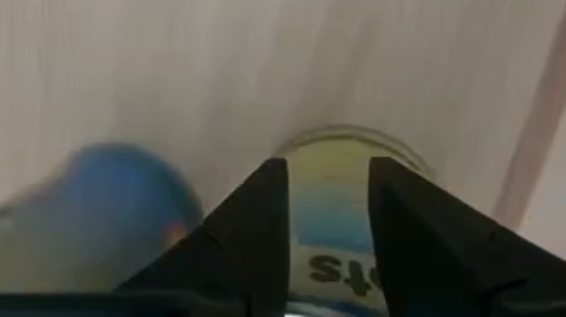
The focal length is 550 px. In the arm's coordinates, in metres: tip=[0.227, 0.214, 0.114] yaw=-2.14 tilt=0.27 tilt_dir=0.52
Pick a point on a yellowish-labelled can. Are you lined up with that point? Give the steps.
Yellowish-labelled can: at (333, 154)
Where the gripper would land: (365, 90)
Offset right in the image ≈ -0.009 m
Offset up in the image ≈ -0.019 m
Image right, in the arm's axes = (cos(yaw), sin(yaw)) = (cos(-2.14), sin(-2.14)) = (-0.539, -0.842)
Image up, in the arm's axes = (-sin(yaw), cos(yaw)) = (0.842, -0.539)
Move = offset right * image right + offset up * image up = -0.009 * (-0.539, -0.842) + (-0.019) * (0.842, -0.539) = (-0.011, 0.018) m
New position = tip + move = (0.227, 0.214) + (-0.011, 0.018) = (0.216, 0.232) m
Length of the move = sqrt((-0.011)^2 + 0.018^2) = 0.021 m
Lined up (within 0.02 m)? 0.021 >= 0.02, so no
